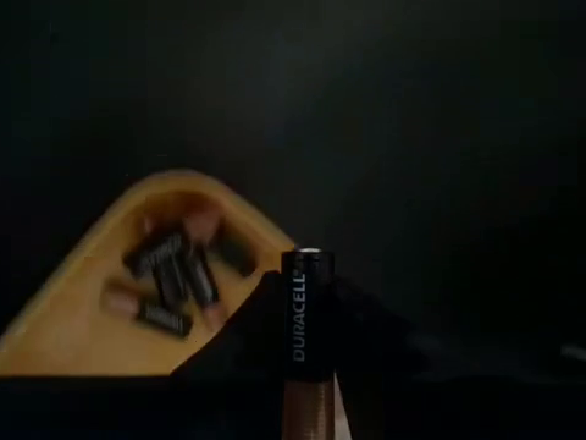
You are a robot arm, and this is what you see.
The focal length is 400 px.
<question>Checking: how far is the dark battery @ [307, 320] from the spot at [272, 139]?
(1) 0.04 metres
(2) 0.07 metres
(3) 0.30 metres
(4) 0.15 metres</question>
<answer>4</answer>
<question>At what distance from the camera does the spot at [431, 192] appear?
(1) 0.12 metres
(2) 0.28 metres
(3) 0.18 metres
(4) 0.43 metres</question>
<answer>2</answer>
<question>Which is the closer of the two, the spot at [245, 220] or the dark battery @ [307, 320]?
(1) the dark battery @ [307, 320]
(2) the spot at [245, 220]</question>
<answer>1</answer>
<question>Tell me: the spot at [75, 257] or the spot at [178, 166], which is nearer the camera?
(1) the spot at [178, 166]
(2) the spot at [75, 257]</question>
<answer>2</answer>
